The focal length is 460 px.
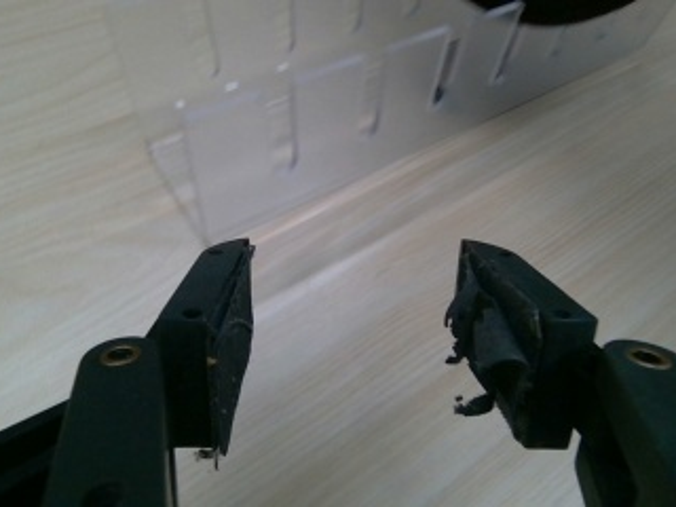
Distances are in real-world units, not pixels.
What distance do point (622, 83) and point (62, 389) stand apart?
33.6 centimetres

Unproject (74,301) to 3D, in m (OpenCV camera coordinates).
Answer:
(-0.101, 0.018, 0.169)

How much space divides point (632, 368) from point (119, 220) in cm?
18.7

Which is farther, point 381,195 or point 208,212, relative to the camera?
point 381,195

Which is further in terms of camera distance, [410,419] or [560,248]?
[560,248]

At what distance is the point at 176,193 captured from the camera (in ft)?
0.663

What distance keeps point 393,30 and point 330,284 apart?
0.153m

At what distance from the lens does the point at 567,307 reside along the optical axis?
7.6 cm

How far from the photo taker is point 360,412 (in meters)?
0.160

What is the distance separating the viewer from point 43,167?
0.201 metres

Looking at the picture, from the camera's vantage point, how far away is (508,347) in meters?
0.079

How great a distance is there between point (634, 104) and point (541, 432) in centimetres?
27.0

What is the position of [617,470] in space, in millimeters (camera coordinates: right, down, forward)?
(38, 30, 64)

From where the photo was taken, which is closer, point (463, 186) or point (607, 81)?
point (463, 186)

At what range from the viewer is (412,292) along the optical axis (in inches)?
7.48

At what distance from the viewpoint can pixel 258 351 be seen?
16.9 centimetres

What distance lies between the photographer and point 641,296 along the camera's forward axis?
0.649 feet

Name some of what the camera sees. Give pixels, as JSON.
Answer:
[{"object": "clear rack", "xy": [334, 117]}]
